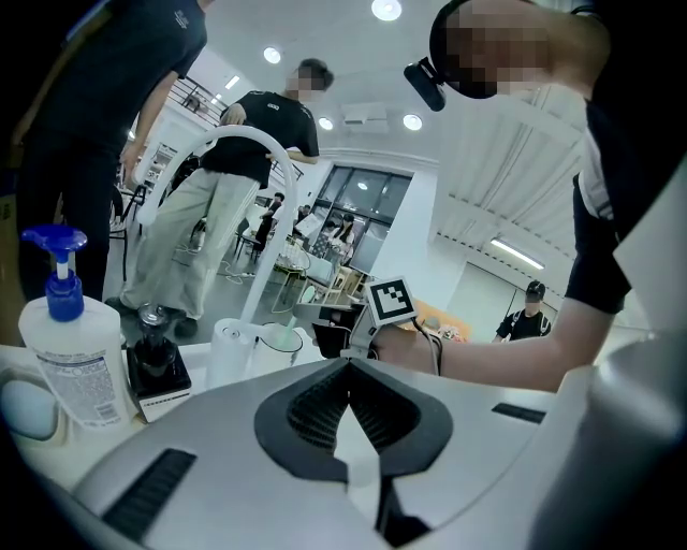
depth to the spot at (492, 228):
234.6 cm
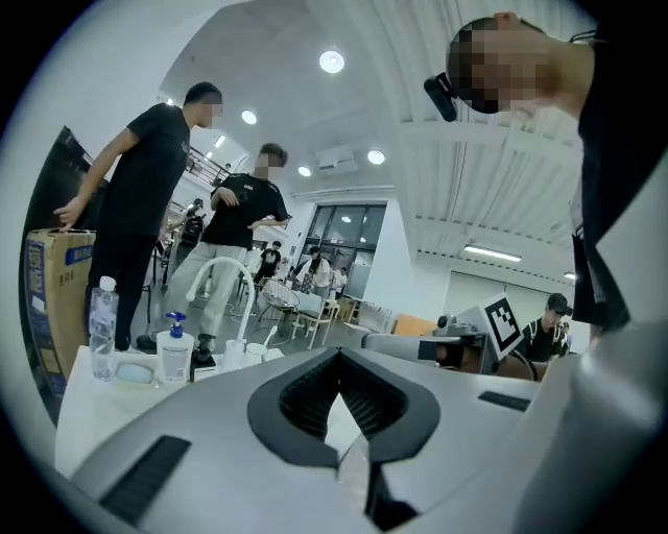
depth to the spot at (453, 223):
244.8 cm
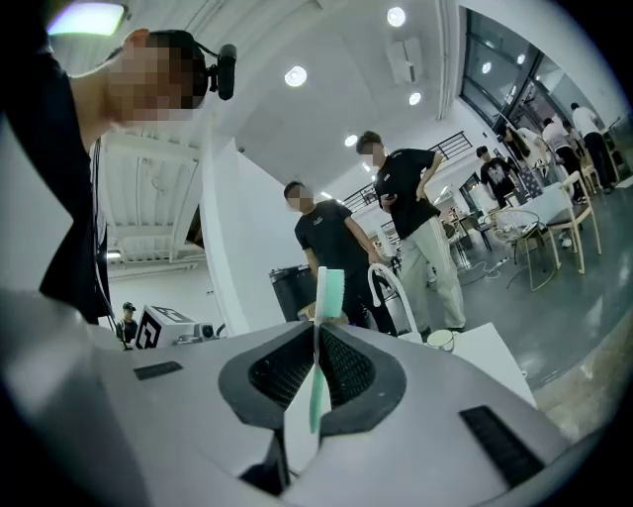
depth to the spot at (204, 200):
90.7 cm
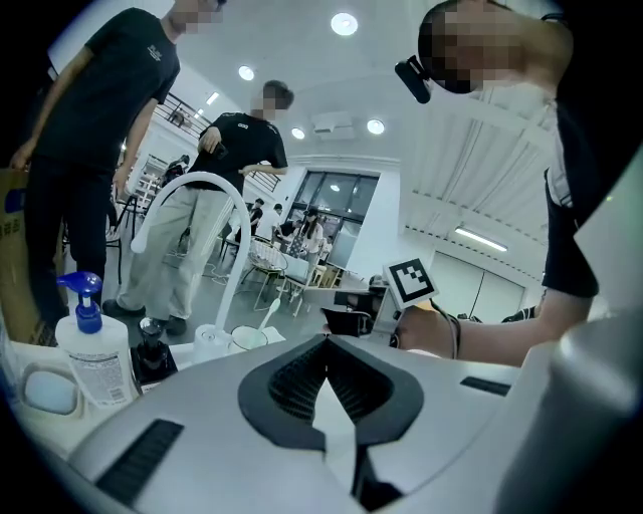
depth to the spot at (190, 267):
71.7 cm
